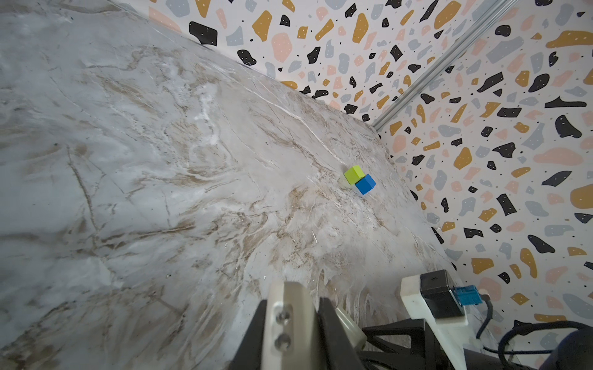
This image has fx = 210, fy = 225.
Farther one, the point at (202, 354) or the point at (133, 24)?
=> the point at (133, 24)
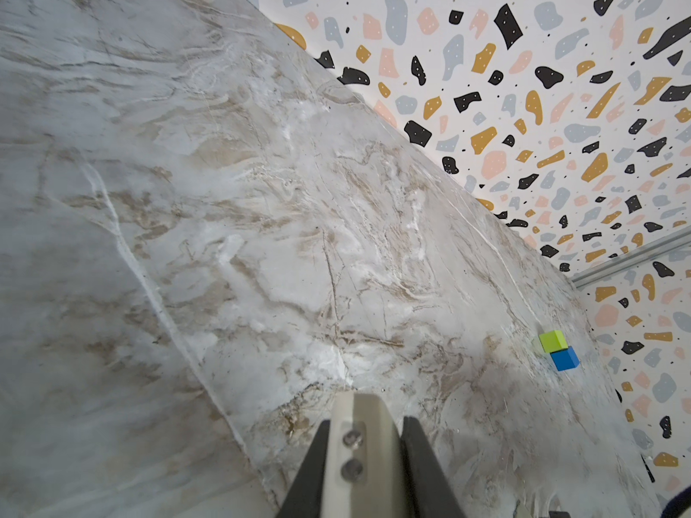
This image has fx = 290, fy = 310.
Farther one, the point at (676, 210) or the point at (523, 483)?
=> the point at (676, 210)
